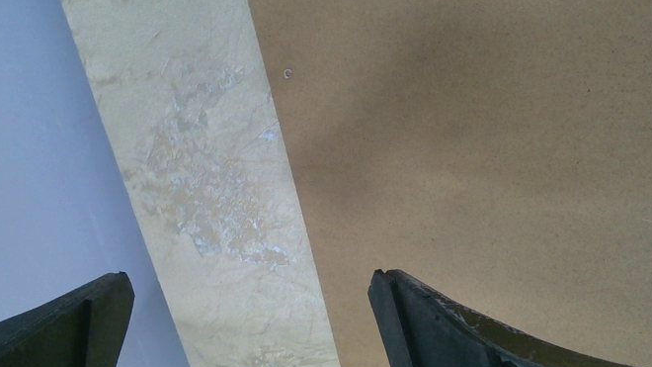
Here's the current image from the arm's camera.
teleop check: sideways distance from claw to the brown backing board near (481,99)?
Maybe 0.088 m to the right.
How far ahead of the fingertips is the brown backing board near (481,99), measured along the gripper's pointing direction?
0.061 m from the fingertips.
